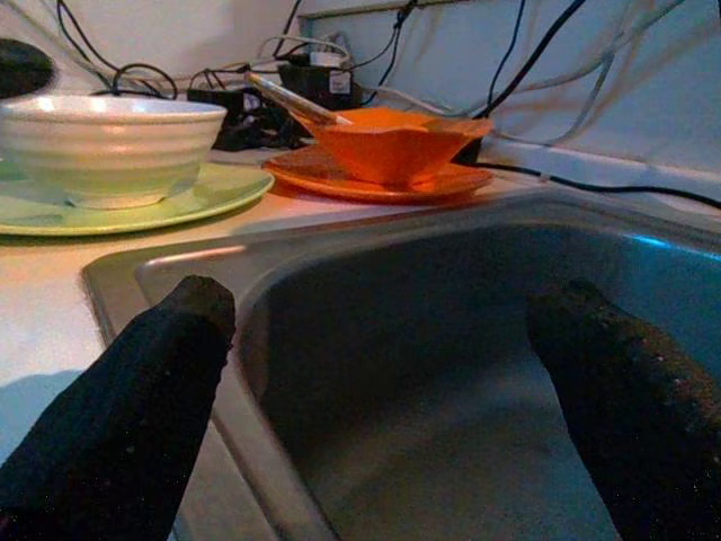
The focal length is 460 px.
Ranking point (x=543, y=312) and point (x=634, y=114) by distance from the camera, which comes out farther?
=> point (x=634, y=114)
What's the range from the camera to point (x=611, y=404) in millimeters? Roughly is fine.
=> about 72 mm
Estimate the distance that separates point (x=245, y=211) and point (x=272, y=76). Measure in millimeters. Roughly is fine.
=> about 494 mm
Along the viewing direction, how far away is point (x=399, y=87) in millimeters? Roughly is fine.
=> about 699 mm
